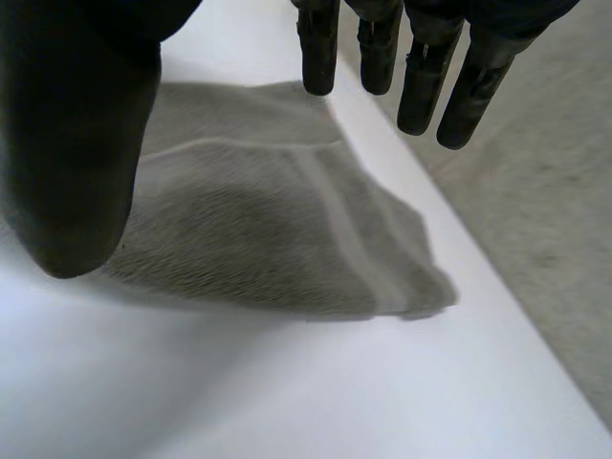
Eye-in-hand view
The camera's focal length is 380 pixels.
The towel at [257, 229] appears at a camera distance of 0.286 meters.
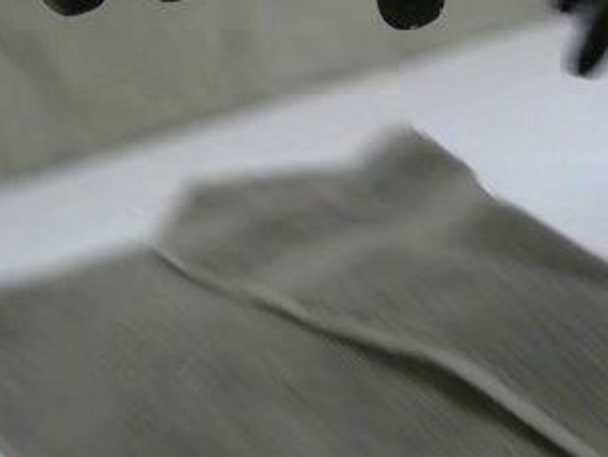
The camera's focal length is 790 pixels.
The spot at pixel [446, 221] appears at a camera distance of 0.419 meters.
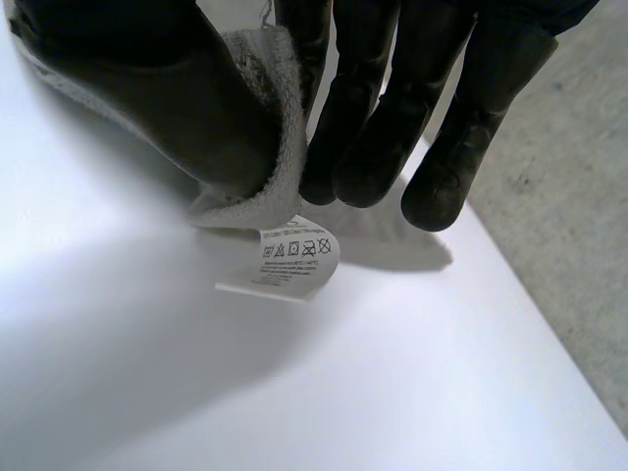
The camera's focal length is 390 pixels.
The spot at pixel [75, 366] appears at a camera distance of 0.138 meters.
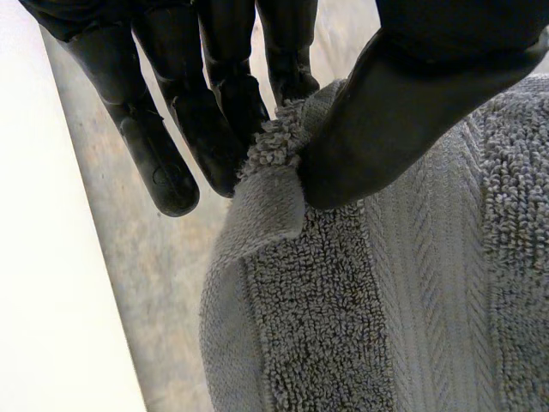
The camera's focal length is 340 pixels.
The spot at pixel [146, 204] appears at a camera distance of 0.661 meters.
